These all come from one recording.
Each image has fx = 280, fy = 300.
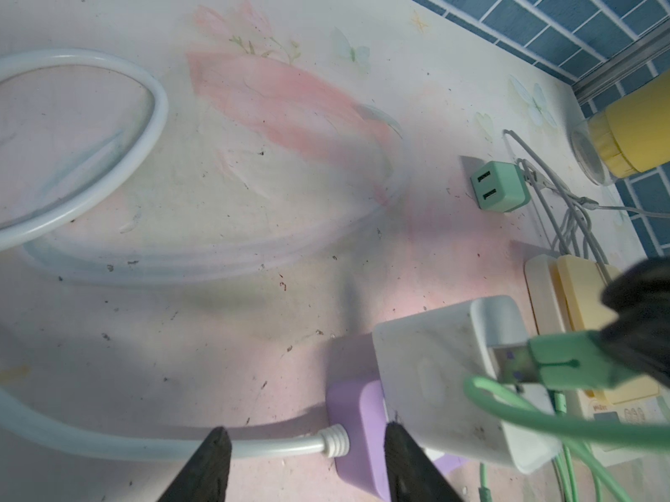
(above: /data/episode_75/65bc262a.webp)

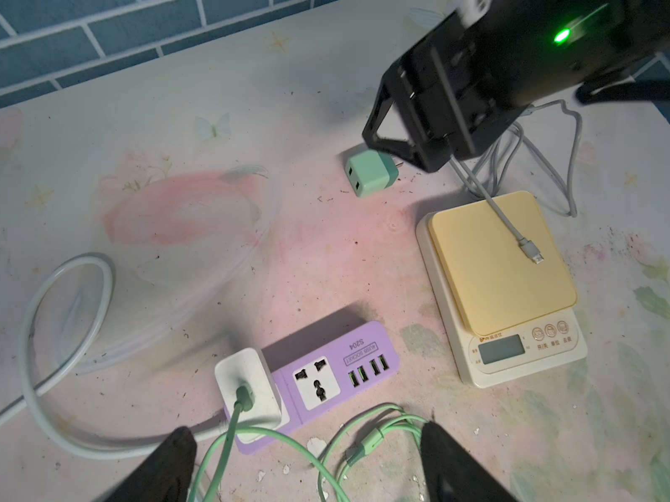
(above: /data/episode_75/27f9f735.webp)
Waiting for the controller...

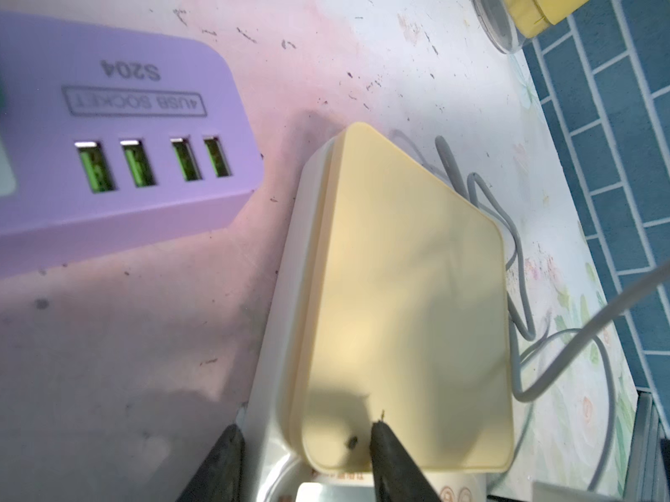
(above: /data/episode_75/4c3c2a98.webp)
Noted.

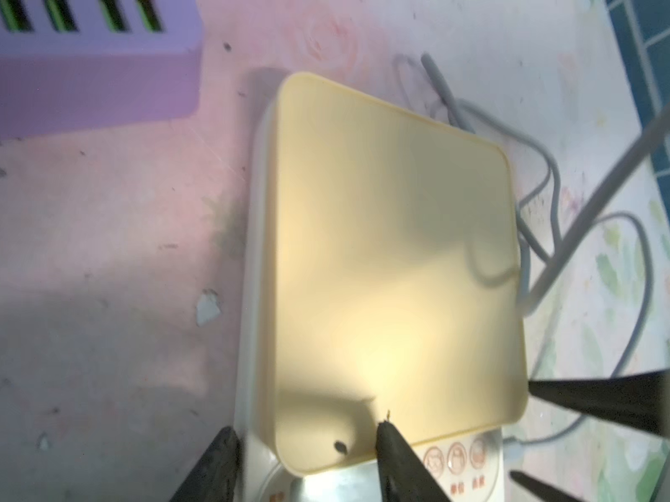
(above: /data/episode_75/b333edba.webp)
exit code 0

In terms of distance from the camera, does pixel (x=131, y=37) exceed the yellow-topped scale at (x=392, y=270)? Nope
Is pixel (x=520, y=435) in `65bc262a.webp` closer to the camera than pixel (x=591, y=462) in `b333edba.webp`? Yep
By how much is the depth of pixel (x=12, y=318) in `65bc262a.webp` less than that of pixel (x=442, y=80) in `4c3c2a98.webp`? 0.163m
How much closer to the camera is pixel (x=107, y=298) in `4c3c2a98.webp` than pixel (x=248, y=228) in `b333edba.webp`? 0.031m
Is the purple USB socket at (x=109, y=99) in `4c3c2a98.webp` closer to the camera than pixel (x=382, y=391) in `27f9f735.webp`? Yep
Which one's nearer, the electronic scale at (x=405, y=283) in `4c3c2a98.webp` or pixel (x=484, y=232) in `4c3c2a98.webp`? The electronic scale at (x=405, y=283) in `4c3c2a98.webp`
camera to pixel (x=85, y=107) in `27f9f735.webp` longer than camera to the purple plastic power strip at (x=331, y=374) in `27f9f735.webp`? Yep
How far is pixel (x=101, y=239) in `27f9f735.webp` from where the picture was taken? 0.265m
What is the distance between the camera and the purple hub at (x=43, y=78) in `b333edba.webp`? 0.069m
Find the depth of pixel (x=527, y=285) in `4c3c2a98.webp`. 0.284m
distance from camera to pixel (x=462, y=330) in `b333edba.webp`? 0.128m
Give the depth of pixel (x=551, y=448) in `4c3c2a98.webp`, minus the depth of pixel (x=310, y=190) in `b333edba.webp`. 0.152m
